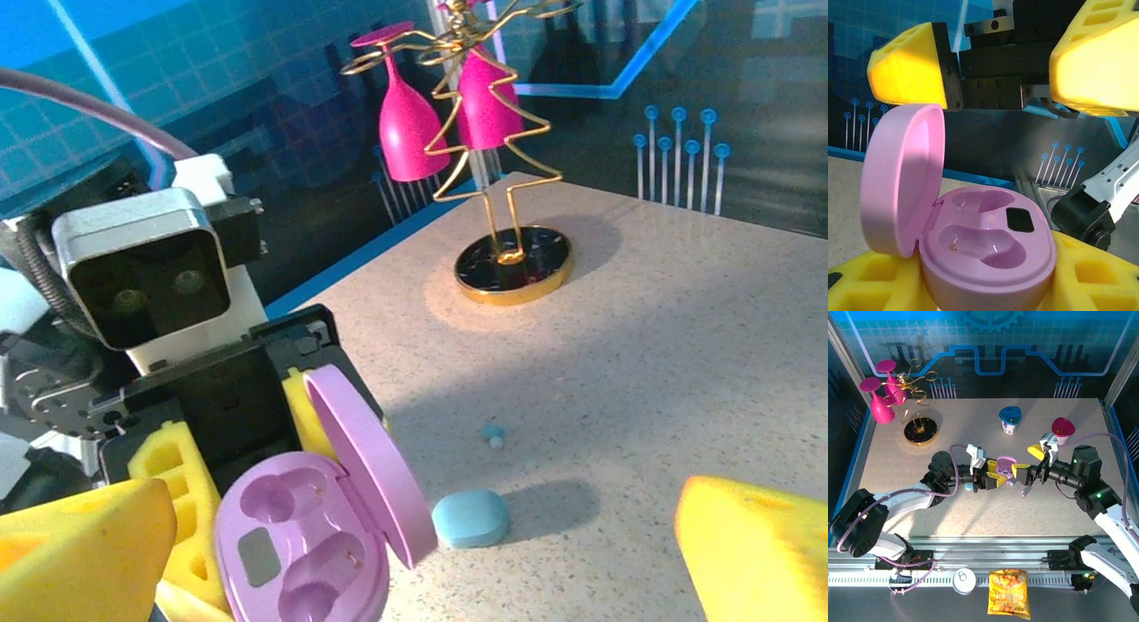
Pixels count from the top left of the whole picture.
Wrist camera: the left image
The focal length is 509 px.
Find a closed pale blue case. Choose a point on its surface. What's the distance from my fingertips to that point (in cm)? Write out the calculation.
Where the fingertips would meet: at (423, 504), depth ≈ 9.3 cm
Closed pale blue case: at (468, 520), depth ≈ 39.3 cm
Ahead = object depth - fingertip depth = 39.3 - 9.3 = 30.0 cm
Right of the fingertips ≈ 4.0 cm
Down from the fingertips ≈ 12.4 cm
Distance = sqrt(ahead^2 + right^2 + down^2) = sqrt(30.0^2 + 4.0^2 + 12.4^2) = 32.7 cm
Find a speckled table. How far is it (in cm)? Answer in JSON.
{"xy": [673, 365], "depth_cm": 48.0}
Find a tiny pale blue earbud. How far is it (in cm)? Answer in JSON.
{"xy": [492, 437], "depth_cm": 46.7}
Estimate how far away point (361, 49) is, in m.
0.763
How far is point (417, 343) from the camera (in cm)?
62.2
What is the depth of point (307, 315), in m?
0.209
